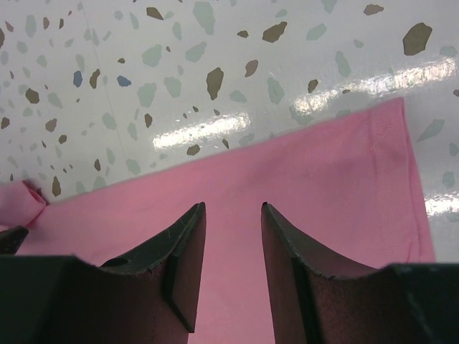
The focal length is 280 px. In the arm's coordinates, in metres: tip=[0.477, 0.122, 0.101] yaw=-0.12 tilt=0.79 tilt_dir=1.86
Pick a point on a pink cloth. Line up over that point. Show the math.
Pink cloth: at (341, 177)
Going straight down, the gripper lands at: (272, 182)
Gap right in the image ~ 0.052 m
Gap up in the image ~ 0.007 m
Image right, in the arm's axes = (cos(yaw), sin(yaw)) = (cos(-0.12), sin(-0.12)) = (0.993, -0.120)
Image up, in the arm's axes = (-sin(yaw), cos(yaw)) = (0.120, 0.993)
Move = gap right * image right + gap up * image up = 0.052 * (0.993, -0.120) + 0.007 * (0.120, 0.993) = (0.052, 0.001) m
Target = tip + move = (0.477, 0.122) + (0.052, 0.001) = (0.529, 0.123) m
Distance to move = sqrt(0.052**2 + 0.001**2) = 0.052 m
Lined up before the move (within 0.02 m)? 0.052 >= 0.02, so no
